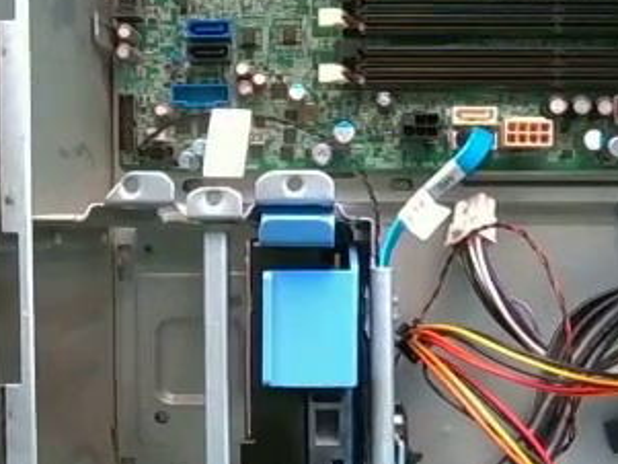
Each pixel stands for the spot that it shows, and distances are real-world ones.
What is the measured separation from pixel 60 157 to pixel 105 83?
0.203ft

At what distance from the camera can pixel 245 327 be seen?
7.33 inches

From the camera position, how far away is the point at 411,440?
0.34 meters

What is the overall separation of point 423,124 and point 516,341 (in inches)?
3.49

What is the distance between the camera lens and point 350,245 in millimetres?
187

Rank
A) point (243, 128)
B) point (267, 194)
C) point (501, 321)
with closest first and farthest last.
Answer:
point (267, 194) → point (243, 128) → point (501, 321)

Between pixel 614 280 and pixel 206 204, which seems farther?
pixel 614 280

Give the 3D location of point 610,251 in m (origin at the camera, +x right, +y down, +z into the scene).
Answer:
(0.124, 0.008, 0.329)

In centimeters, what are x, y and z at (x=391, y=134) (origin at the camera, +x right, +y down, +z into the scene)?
(3.2, -3.8, 31.8)

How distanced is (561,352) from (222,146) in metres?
0.14

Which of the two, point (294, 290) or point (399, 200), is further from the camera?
point (399, 200)

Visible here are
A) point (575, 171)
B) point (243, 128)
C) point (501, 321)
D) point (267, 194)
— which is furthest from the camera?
point (575, 171)

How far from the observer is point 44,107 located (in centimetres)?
25.2

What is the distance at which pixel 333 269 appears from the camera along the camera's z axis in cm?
18.2

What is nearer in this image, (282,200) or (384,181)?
(282,200)

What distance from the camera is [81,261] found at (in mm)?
293

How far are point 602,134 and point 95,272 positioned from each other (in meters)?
0.20

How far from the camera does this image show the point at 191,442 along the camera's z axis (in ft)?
1.10

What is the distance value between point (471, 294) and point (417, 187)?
0.05 meters

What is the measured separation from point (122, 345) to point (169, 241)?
0.05 m

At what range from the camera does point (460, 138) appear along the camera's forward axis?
1.015ft

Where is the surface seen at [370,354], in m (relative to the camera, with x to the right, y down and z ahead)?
(0.015, 0.029, 0.191)

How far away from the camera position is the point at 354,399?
188mm
